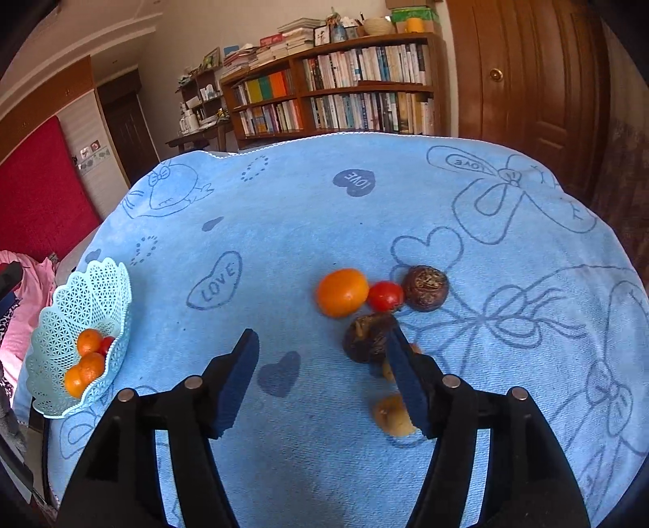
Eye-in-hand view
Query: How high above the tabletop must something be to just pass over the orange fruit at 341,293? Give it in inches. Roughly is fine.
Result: 1 inch
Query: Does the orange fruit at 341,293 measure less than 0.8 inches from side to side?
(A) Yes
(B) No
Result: B
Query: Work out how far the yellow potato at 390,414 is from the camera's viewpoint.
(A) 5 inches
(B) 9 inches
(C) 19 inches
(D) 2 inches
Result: A
